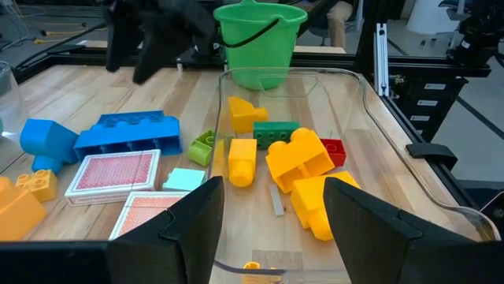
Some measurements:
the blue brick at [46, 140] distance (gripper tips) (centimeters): 30
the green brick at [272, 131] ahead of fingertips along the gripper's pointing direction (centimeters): 22
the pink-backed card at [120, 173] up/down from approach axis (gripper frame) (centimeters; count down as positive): 8
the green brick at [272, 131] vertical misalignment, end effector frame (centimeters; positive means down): 4
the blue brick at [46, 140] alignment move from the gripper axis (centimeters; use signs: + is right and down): -25, 4
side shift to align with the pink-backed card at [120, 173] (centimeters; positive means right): -16
